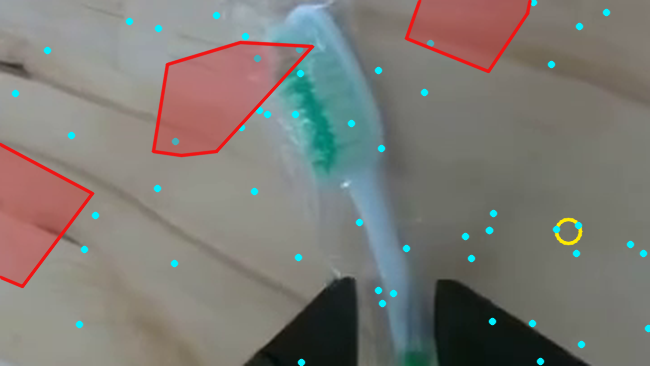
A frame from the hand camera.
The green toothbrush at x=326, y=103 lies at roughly 4.4 in from the camera.
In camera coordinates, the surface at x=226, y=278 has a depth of 5.1 in.
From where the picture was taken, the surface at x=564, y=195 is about 4.0 in away.
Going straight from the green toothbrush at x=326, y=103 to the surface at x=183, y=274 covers 2.1 in.
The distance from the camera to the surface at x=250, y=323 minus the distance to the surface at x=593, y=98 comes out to 1.3 in.
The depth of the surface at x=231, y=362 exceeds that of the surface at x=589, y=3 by 1.6 in.
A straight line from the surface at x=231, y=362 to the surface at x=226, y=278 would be 0.8 in long.
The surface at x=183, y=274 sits 5.3 in from the camera.
